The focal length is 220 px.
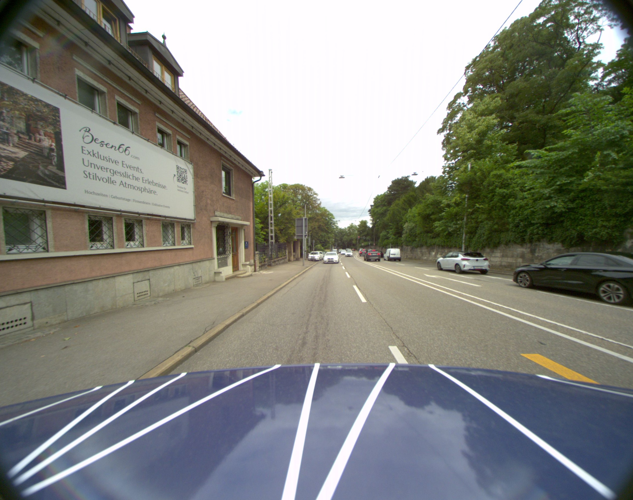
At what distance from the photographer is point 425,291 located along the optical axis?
8363mm

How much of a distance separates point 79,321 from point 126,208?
2.79 meters

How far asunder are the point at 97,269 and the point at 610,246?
708 inches

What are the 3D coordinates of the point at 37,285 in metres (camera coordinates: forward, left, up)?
(4.02, 5.07, -0.60)

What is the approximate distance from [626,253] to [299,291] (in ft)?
43.5

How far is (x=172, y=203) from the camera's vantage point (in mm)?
7280

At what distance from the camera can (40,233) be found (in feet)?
13.6

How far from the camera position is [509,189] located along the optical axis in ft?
48.9

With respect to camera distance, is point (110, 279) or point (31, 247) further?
point (110, 279)

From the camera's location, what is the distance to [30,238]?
4061mm

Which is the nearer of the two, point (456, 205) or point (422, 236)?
point (456, 205)

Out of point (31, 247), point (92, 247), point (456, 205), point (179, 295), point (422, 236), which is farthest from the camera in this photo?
point (422, 236)

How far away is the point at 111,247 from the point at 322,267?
16.8 metres

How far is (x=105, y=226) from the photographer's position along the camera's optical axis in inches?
207

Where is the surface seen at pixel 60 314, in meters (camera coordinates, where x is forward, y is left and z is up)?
(4.32, 4.99, -1.20)

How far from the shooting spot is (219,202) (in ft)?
34.1

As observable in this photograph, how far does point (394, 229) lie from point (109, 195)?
41534 mm

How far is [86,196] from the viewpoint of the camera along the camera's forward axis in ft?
15.7

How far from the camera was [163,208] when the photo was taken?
690cm

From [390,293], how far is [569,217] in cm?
997

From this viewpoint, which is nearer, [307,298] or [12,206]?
[12,206]

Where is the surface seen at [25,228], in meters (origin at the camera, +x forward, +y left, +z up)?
(3.98, 5.24, 0.44)

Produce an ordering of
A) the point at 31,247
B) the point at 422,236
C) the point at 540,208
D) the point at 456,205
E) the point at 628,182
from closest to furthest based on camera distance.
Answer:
the point at 31,247, the point at 628,182, the point at 540,208, the point at 456,205, the point at 422,236
